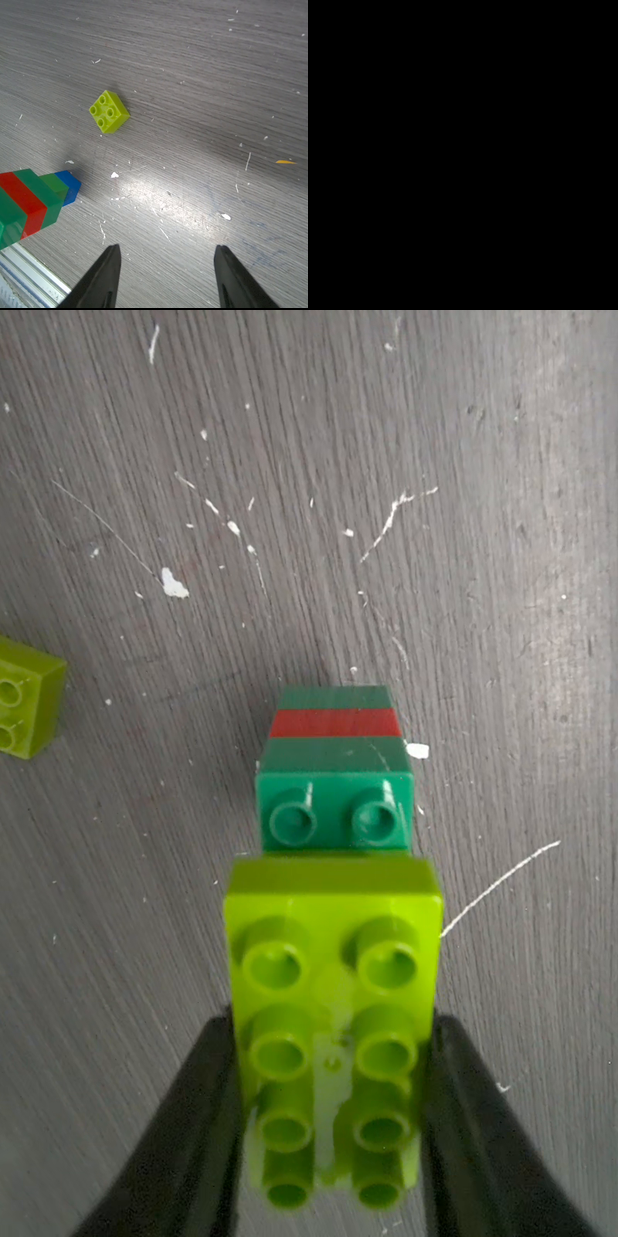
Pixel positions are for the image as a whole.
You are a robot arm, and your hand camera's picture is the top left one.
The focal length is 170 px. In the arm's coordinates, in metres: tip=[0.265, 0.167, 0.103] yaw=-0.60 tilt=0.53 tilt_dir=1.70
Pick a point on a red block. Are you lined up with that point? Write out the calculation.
Red block: pixel (21, 202)
Spot straight below the gripper: (204, 200)
Error right in the picture ~ -0.166 m
Error up in the picture ~ -0.001 m
Picture right, in the arm's axes = (cos(yaw), sin(yaw)) = (cos(-0.60), sin(-0.60)) = (0.825, -0.565)
Picture up, in the arm's axes = (-sin(yaw), cos(yaw)) = (0.565, 0.825)
Move = error right * picture right + error up * picture up = -0.166 * (0.825, -0.565) + (-0.001) * (0.565, 0.825) = (-0.138, 0.093) m
New position = tip + move = (0.265, 0.167) + (-0.138, 0.093) = (0.127, 0.260) m
Distance to move = sqrt((-0.138)**2 + 0.093**2) = 0.166 m
Lined up (within 0.02 m)? 0.166 >= 0.02, so no
